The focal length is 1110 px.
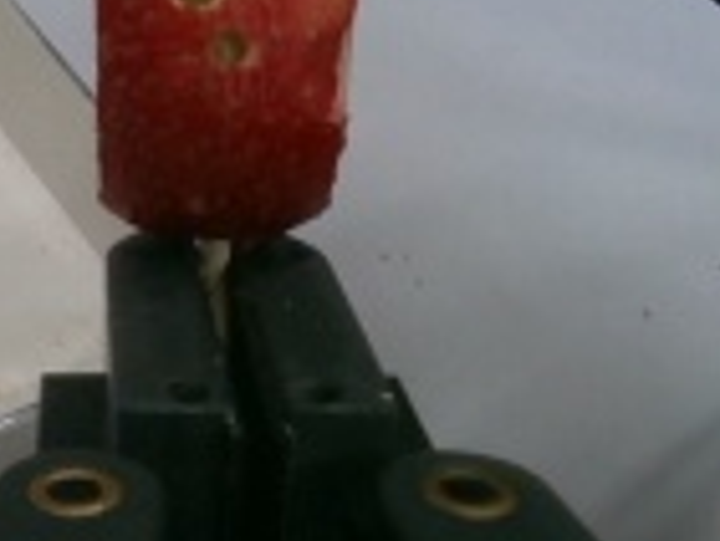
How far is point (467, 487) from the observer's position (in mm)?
75

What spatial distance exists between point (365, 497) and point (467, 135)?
233 mm

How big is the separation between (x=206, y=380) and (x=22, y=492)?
0.65 inches

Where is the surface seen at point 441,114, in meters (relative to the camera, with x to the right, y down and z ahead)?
(0.019, -0.041, 0.301)

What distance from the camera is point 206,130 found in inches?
3.45

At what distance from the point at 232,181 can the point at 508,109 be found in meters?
0.238

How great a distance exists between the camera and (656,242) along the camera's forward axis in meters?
0.309

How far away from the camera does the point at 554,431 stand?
0.768 feet

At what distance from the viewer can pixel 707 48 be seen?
0.423 m

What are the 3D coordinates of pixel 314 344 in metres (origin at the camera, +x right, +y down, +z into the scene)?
(-0.004, 0.006, 0.086)

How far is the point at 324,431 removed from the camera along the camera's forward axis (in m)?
0.077

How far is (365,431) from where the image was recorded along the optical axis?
7.8 centimetres

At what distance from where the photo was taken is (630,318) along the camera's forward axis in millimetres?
277

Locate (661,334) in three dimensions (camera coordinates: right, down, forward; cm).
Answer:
(6.7, 1.5, 27.9)

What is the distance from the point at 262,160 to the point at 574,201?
222 millimetres

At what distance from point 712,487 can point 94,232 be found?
0.138 metres

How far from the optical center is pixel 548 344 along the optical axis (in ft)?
0.834
